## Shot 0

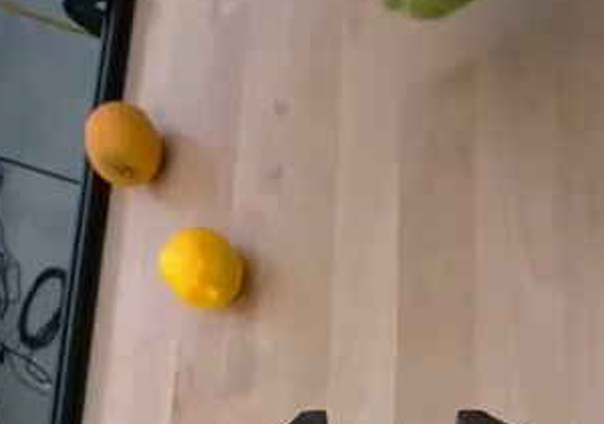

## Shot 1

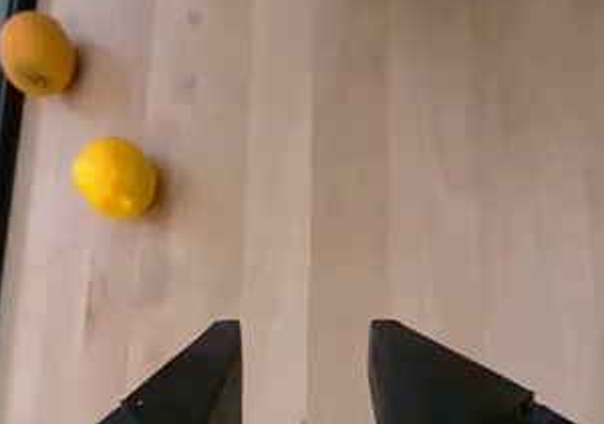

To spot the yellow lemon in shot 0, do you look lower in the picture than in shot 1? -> Yes.
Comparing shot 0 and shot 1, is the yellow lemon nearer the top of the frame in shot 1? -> Yes.
